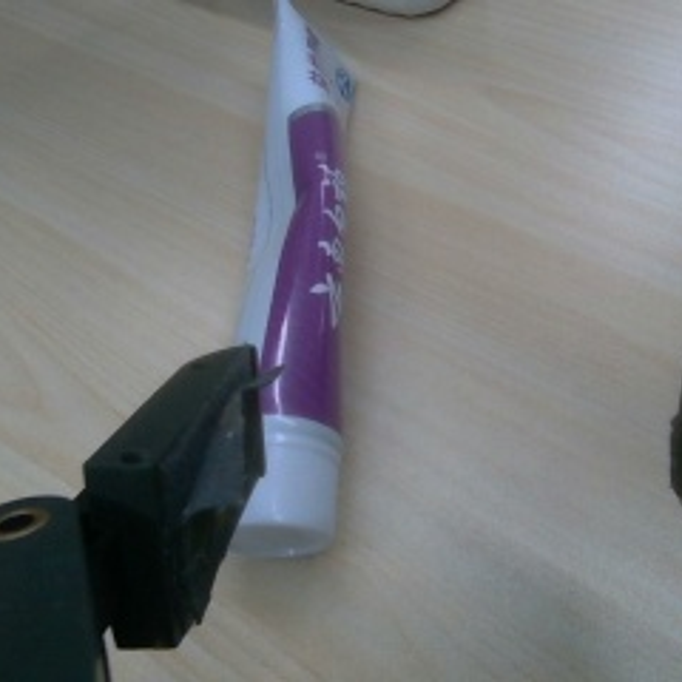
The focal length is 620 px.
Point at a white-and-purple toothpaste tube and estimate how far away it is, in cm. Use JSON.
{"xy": [296, 260], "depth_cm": 15.6}
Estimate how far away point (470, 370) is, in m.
0.17
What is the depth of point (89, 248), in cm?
20.6
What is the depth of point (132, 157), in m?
0.23
